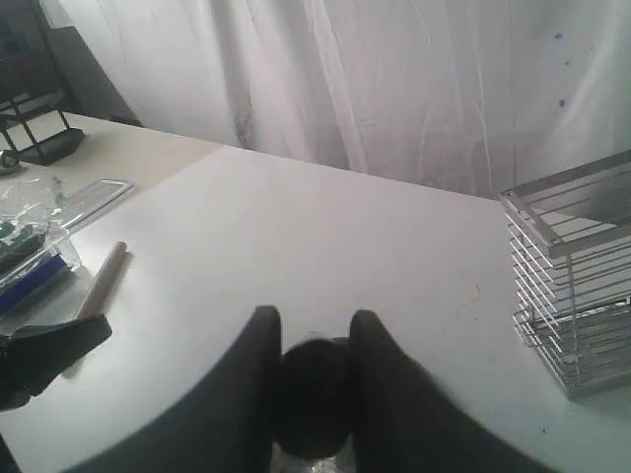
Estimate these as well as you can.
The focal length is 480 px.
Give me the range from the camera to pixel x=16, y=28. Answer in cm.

about 161.7 cm

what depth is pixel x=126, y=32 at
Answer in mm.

about 1427 mm

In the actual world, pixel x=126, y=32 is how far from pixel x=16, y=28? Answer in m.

about 0.485 m

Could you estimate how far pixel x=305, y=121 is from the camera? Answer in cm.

about 118.5 cm

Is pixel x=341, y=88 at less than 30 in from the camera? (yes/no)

no

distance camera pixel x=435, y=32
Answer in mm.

about 808 mm

